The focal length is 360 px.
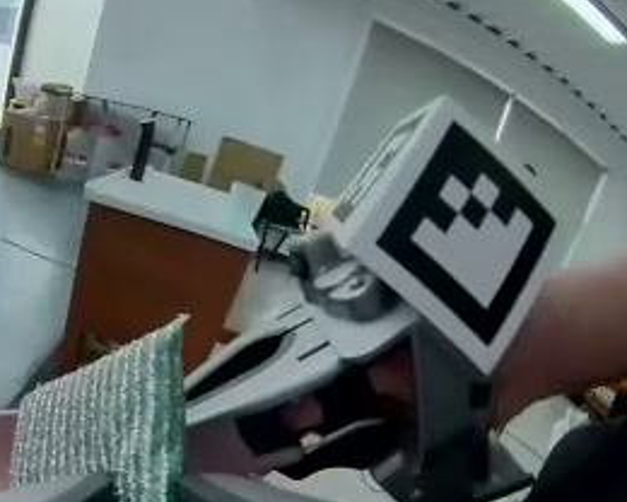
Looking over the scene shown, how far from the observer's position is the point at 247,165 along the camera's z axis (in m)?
3.387

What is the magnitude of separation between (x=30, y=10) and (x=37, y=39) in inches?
13.25

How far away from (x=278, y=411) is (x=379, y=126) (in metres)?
3.847

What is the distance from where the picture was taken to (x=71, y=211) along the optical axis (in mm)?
1806

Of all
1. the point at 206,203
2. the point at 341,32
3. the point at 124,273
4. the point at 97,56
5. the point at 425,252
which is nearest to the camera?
the point at 425,252

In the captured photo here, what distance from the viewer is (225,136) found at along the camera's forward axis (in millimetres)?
3285

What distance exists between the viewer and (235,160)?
10.977 feet

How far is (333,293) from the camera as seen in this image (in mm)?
143

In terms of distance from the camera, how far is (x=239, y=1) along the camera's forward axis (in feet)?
9.840

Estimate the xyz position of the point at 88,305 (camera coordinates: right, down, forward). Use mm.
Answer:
(-528, 127, 748)

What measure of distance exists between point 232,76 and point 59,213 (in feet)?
6.952

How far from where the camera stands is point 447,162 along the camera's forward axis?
0.119 meters

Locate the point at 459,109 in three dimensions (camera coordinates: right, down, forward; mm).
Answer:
(48, -44, 122)

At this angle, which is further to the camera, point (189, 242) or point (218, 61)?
point (218, 61)

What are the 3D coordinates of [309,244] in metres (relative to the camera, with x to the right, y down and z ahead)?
(-0.001, -0.003, 0.169)

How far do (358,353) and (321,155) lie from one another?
11.751 ft

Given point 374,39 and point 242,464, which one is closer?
point 242,464

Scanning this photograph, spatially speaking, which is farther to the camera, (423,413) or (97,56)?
(97,56)

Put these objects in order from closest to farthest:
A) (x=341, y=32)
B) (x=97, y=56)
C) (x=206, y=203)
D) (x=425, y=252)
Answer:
(x=425, y=252) → (x=206, y=203) → (x=97, y=56) → (x=341, y=32)

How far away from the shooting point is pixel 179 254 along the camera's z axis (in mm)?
772

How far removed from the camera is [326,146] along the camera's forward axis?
357.0cm

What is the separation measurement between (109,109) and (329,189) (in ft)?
7.096

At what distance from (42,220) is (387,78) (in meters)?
3.299
